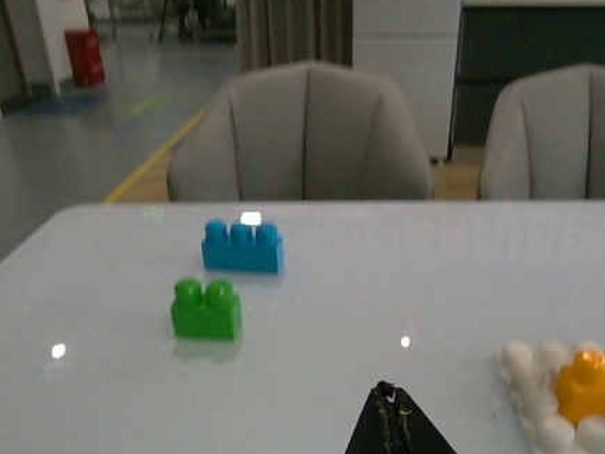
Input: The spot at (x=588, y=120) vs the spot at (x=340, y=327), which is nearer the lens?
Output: spot at (x=340, y=327)
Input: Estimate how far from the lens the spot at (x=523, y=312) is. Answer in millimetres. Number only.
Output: 597
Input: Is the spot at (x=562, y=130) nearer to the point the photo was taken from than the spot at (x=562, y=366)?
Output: nope
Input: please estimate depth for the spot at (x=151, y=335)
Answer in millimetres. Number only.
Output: 579
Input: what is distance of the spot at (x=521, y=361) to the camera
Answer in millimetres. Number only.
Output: 474
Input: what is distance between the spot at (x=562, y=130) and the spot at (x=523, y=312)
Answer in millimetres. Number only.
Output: 555
